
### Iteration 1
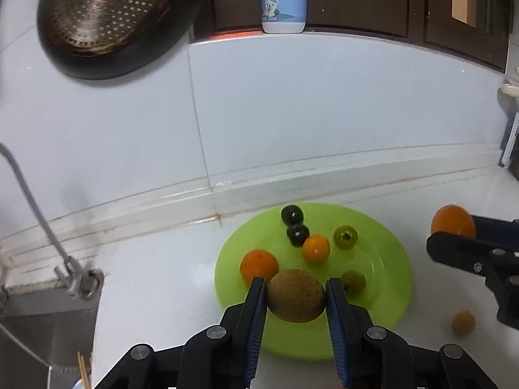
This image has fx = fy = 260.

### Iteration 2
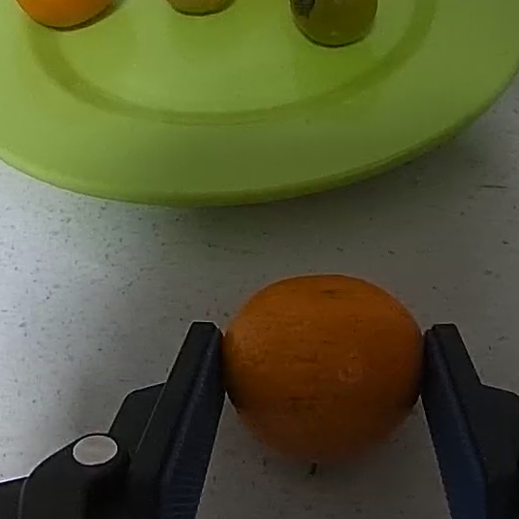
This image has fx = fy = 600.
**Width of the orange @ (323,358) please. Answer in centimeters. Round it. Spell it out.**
Four centimetres.

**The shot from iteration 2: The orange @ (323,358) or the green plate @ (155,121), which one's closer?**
The orange.

